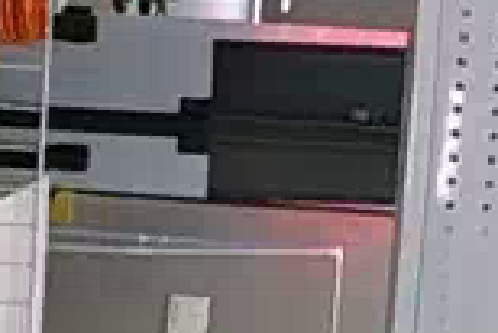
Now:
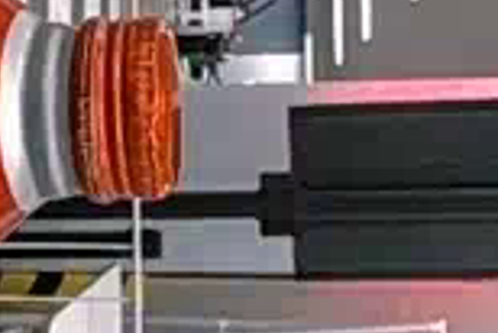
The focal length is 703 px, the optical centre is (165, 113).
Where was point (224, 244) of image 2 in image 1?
[146, 159]
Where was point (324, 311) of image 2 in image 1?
[237, 234]
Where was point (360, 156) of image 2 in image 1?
[273, 89]
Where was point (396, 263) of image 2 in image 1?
[295, 186]
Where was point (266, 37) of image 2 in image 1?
out of view
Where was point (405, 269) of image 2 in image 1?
[303, 192]
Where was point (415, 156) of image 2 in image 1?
[321, 92]
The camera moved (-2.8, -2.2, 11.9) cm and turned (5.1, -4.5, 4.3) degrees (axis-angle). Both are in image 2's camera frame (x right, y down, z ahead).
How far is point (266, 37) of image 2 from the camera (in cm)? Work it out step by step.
In image 1: out of view, so can't triangulate
Depth by eye ≈ 928.1 cm
